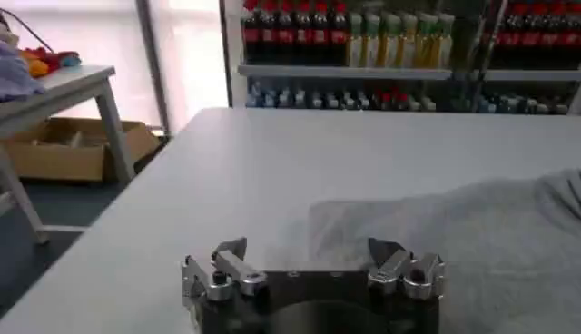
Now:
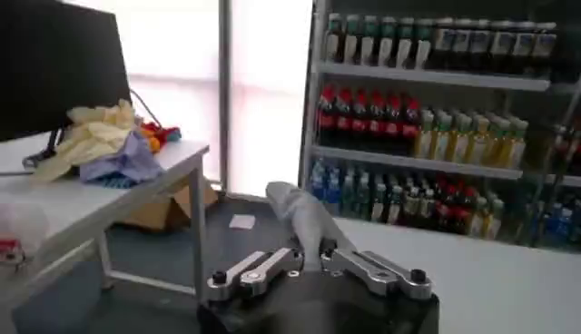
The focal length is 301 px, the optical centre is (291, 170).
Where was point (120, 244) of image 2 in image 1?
[55, 201]
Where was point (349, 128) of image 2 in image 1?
[276, 41]
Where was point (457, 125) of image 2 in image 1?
[387, 27]
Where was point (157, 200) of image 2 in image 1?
[88, 150]
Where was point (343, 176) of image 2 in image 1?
[278, 96]
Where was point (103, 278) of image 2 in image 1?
[34, 233]
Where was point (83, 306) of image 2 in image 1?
[17, 264]
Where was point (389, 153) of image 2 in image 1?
[321, 65]
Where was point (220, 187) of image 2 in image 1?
[162, 132]
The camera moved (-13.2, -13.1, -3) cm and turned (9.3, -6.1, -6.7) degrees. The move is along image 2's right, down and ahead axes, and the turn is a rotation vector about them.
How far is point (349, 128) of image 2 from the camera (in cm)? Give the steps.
In image 1: (276, 41)
Lens distortion: small
Corrected for the turn = (276, 41) rotated by (-9.3, 6.1, 6.7) degrees = (320, 96)
Parallax in y = 96 − 128 = -32 px
Pixels from centre = 96 − 170 = -74 px
Depth = (focal length × move down − pixels from centre × move ahead) ÷ parallax = (301 × (-13.1) − (-74) × (-3)) ÷ (-32) = (-3943.1 − 222) ÷ (-32) = -4165.1 ÷ (-32) = 130.2 cm
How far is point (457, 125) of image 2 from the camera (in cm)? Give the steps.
In image 1: (387, 27)
Lens distortion: small
Corrected for the turn = (387, 27) rotated by (-9.3, 6.1, 6.7) degrees = (430, 92)
Parallax in y = 92 − 125 = -33 px
Pixels from centre = 92 − 170 = -78 px
Depth = (focal length × move down − pixels from centre × move ahead) ÷ parallax = (301 × (-13.1) − (-78) × (-3)) ÷ (-33) = (-3943.1 − 234) ÷ (-33) = -4177.1 ÷ (-33) = 126.6 cm
